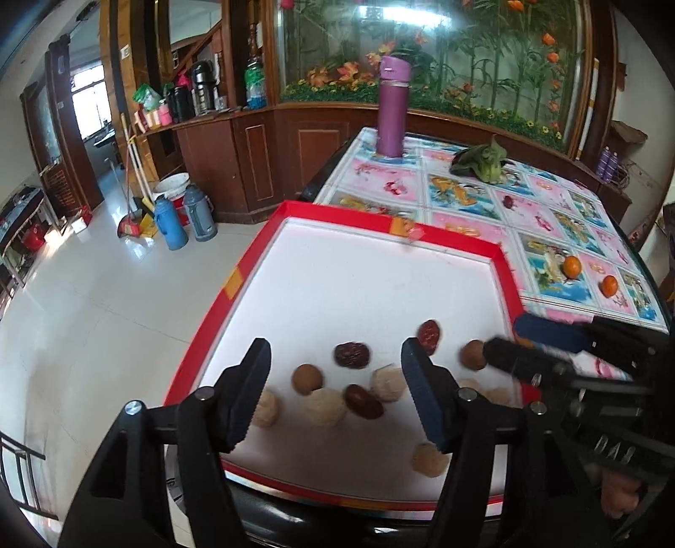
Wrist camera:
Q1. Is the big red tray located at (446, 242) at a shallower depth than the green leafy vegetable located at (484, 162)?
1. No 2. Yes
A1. 2.

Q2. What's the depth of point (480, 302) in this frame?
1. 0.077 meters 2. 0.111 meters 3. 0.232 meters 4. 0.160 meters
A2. 3.

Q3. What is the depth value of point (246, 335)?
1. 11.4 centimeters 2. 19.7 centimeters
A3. 2.

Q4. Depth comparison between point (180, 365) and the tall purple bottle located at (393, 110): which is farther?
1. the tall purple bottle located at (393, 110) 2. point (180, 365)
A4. 1.

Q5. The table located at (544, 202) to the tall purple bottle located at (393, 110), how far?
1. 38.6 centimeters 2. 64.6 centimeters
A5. 1.

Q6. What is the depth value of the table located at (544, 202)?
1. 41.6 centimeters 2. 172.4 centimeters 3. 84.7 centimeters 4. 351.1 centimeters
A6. 1.

